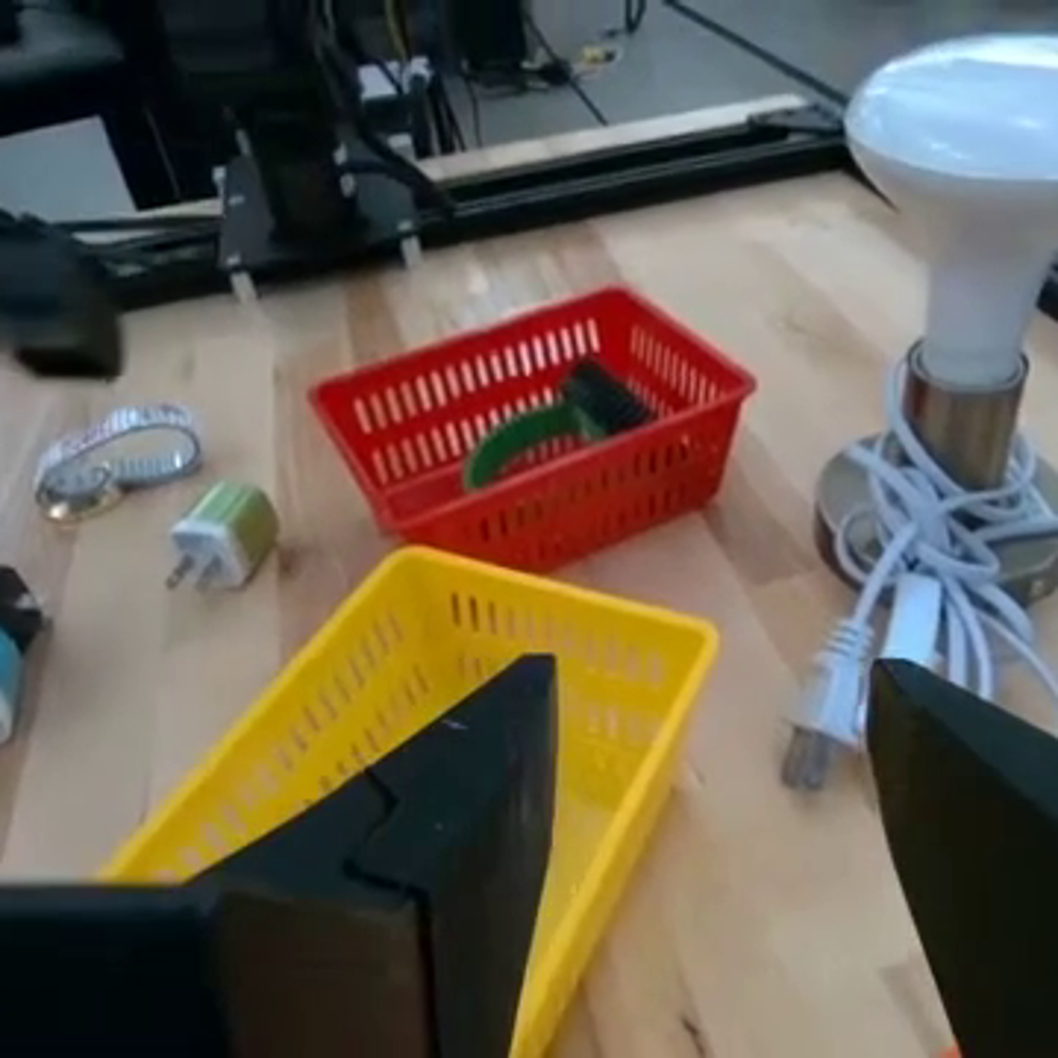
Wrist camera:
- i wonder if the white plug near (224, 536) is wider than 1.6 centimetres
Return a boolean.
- true
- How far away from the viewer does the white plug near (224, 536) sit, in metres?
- 0.375 metres
